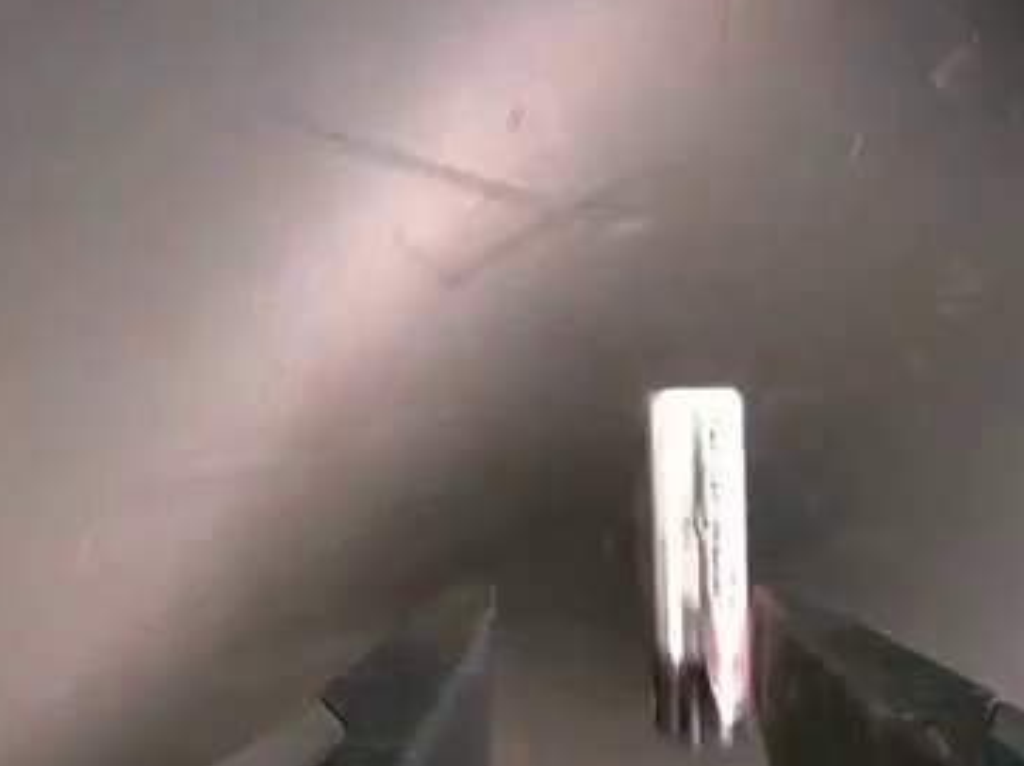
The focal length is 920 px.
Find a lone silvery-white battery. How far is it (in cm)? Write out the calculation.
Location: (700, 558)
Endpoints: (653, 566), (749, 563)
Size in pixels = sqrt((749 - 653)^2 + (566 - 563)^2) = 96 px
True size: about 1.4 cm
Distance = focal length * true size / size in pixels = 920 * 1.4 / 96 = 13.4 cm
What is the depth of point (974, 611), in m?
0.140
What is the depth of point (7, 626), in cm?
13.8
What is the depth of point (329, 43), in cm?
13.2
